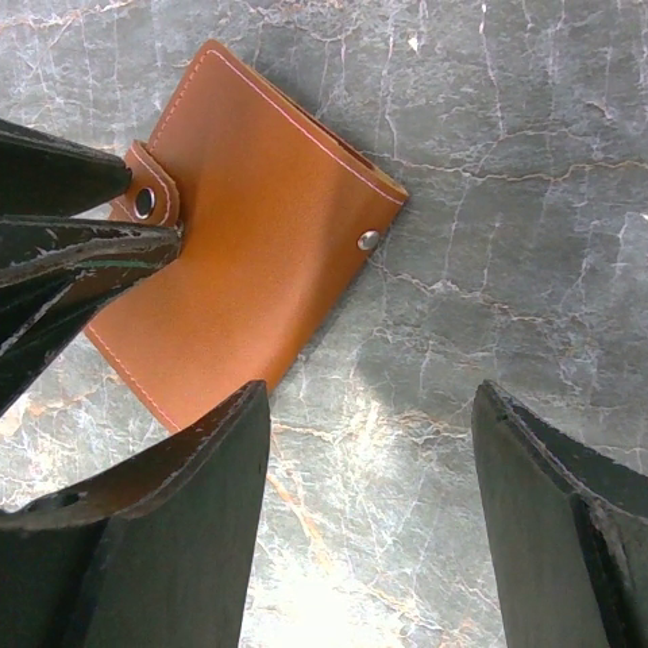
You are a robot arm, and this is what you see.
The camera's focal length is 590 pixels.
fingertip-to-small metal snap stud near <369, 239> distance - 4.2 centimeters
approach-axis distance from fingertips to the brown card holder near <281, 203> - 5.0 centimeters
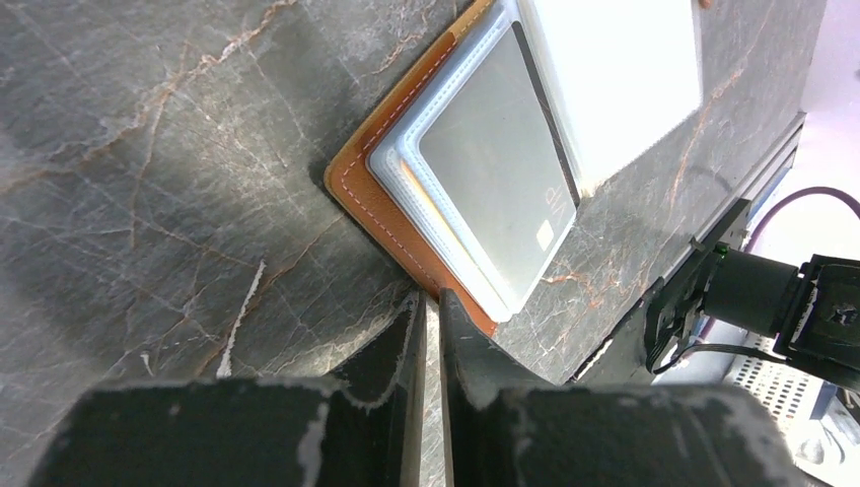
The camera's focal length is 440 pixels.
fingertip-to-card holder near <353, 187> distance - 5.2 centimeters
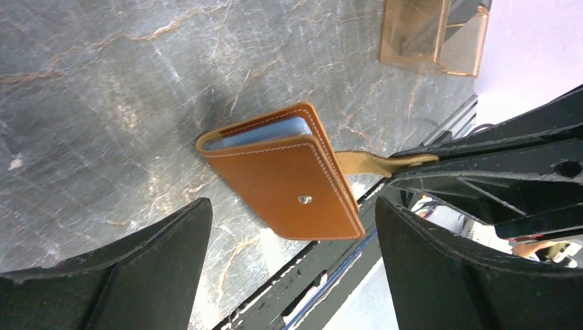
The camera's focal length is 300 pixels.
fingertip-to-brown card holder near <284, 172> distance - 2.4 centimeters
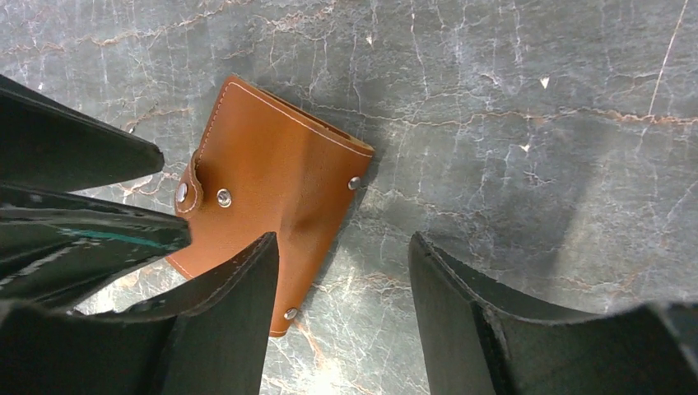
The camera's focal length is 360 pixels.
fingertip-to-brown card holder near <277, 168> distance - 4.2 centimeters
